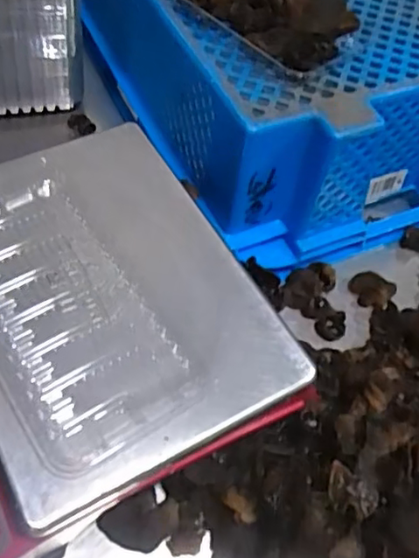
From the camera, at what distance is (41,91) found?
2.192ft

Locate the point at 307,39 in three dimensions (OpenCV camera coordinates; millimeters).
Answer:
(90, -220, 534)

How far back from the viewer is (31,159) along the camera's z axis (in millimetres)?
516

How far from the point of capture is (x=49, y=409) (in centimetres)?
38.9

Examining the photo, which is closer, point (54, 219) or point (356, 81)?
point (54, 219)

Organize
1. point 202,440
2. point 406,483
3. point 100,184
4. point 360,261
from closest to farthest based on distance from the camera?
point 202,440 < point 406,483 < point 100,184 < point 360,261

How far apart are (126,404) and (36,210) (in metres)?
0.182

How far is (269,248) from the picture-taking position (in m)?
0.602

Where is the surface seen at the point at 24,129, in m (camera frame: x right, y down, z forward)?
(-0.226, -0.183, 0.703)

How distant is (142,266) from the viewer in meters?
0.469

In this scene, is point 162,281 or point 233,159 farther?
point 233,159

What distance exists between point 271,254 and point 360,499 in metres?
0.242

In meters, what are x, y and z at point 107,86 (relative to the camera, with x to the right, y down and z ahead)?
(-0.127, -0.240, 0.712)

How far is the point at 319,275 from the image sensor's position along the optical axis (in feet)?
2.004

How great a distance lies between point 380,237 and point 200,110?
0.242 m

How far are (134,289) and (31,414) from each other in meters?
0.120

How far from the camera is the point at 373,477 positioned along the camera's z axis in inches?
17.99

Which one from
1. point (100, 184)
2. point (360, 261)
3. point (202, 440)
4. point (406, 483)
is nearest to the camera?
point (202, 440)

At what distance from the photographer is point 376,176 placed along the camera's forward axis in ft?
2.095

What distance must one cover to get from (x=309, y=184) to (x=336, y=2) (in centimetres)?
17.3

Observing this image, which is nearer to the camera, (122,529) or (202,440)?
(202,440)

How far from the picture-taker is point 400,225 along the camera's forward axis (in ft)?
2.146

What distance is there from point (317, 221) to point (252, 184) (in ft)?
0.281
